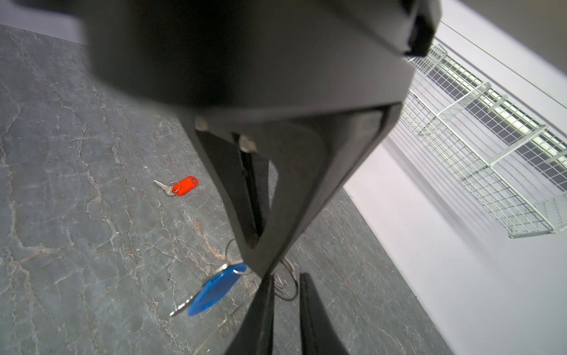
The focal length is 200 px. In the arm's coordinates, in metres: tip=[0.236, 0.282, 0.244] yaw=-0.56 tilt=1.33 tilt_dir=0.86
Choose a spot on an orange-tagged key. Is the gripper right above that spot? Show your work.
Orange-tagged key: pixel (184, 186)
Going straight down, the gripper lands at: (183, 353)
Error right in the picture: about -0.073 m
Error up in the picture: about 0.205 m
Picture right, in the arm's axes = (cos(yaw), sin(yaw)) = (cos(-0.56), sin(-0.56)) = (0.847, -0.531)
Picture up, in the arm's axes = (-sin(yaw), cos(yaw)) = (0.531, 0.847)
Move = error right * picture right + error up * picture up = -0.073 * (0.847, -0.531) + 0.205 * (0.531, 0.847) = (0.047, 0.212) m
Goal = tip + move = (0.236, 0.282) + (0.047, 0.212) = (0.283, 0.494) m
Length of the move = sqrt(0.047^2 + 0.212^2) = 0.217 m
Lined up (within 0.02 m)? 0.217 >= 0.02, so no
